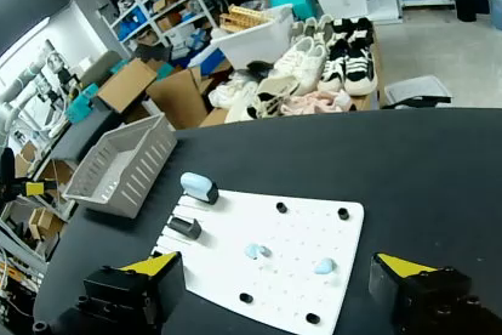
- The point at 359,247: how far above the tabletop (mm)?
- 0 millimeters
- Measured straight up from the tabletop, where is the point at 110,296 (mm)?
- 221 millimeters
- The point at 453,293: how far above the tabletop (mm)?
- 183 millimeters
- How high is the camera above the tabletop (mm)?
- 267 millimeters
